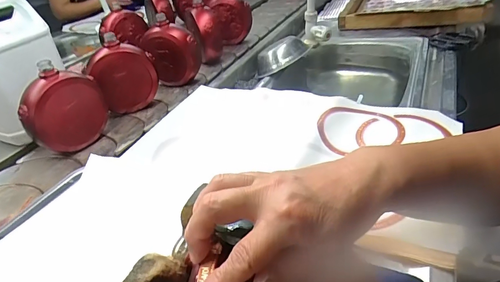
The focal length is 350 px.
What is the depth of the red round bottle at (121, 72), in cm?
71.2
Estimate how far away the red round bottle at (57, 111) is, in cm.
61.7
